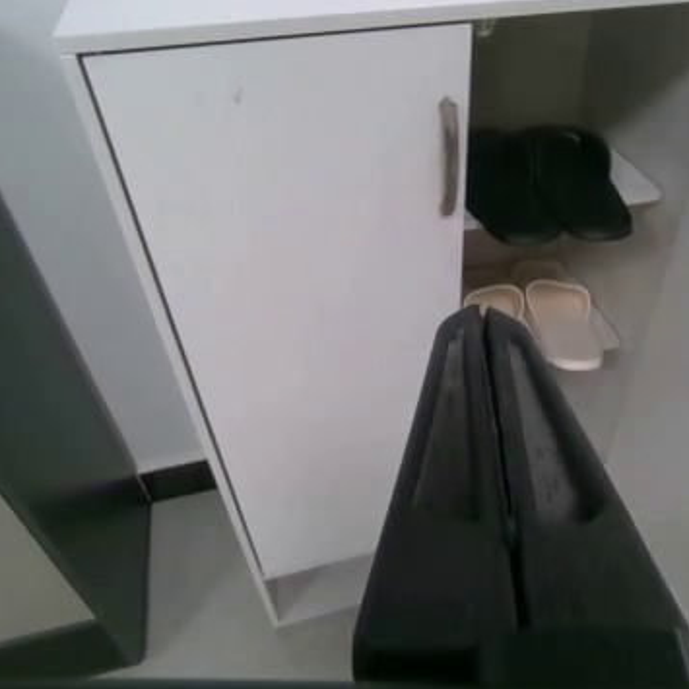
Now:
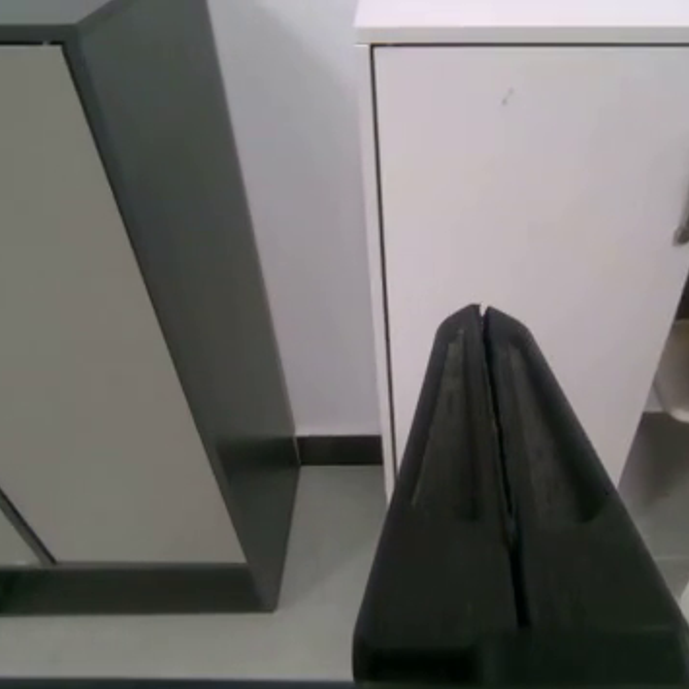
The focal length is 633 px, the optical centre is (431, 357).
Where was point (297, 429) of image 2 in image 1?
[139, 466]
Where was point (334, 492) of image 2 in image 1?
[190, 524]
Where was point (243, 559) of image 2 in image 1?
[91, 616]
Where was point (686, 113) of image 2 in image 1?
[415, 91]
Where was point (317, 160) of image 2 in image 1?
[94, 183]
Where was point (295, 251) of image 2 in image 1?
[93, 282]
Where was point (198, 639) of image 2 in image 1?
out of view
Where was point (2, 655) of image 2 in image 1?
out of view
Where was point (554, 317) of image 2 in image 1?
[344, 305]
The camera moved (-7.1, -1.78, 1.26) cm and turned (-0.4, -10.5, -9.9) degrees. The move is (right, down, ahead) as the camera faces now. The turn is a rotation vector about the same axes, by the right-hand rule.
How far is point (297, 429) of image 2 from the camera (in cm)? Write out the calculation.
Match in image 1: (139, 466)
Lens distortion: small
Without the rotation = (139, 466) rotated by (0.4, 10.5, 9.9) degrees = (257, 416)
Parallax in x = 257 - 297 = -40 px
Pixels from centre = 257 - 431 = -174 px
Depth = (focal length × move right - pixels from centre × move ahead) / parallax = (633 × (-7.1) - (-174) × 1.26) / (-40) = (-4494.3 - (-219.24)) / (-40) = -4275.06 / (-40) = 106.9 cm
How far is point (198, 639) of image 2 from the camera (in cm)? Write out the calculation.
Match in image 1: out of view, so can't triangulate
Estimated depth ≈ 88.1 cm
